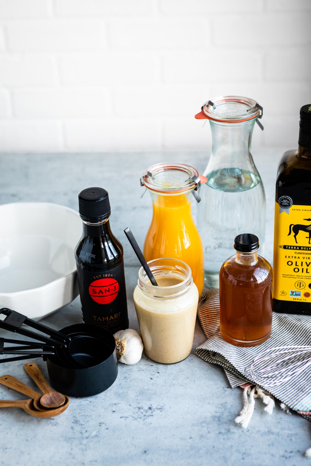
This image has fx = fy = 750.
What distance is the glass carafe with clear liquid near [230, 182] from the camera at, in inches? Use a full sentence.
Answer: The glass carafe with clear liquid near [230, 182] lies at roughly 39.1 in from the camera.
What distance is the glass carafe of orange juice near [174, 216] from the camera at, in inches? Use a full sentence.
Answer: The glass carafe of orange juice near [174, 216] lies at roughly 37.1 in from the camera.
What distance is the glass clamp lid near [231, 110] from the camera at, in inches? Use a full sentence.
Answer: The glass clamp lid near [231, 110] lies at roughly 38.2 in from the camera.
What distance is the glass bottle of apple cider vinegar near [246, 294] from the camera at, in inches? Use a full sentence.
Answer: The glass bottle of apple cider vinegar near [246, 294] lies at roughly 35.0 in from the camera.
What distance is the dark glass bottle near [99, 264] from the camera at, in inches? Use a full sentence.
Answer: The dark glass bottle near [99, 264] lies at roughly 35.2 in from the camera.
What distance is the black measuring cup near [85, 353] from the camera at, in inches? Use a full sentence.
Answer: The black measuring cup near [85, 353] lies at roughly 35.7 in from the camera.
